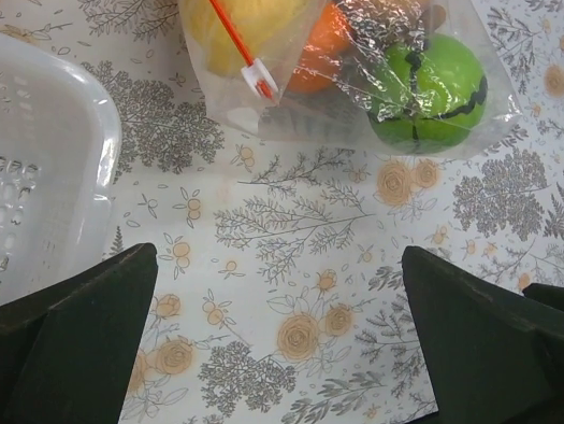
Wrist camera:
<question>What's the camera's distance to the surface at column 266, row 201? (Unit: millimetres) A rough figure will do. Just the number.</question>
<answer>357</answer>
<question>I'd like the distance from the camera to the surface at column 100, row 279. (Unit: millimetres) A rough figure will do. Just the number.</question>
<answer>108</answer>
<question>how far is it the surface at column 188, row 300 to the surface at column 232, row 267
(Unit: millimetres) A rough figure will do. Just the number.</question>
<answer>43</answer>
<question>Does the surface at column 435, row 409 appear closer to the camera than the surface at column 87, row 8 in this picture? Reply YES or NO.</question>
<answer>NO.</answer>
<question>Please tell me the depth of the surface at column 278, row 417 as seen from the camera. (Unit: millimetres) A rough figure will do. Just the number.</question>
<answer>359</answer>
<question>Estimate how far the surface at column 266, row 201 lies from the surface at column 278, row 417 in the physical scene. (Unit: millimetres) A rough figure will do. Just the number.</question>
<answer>183</answer>
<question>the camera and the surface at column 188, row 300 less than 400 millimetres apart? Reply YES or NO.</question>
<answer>YES.</answer>
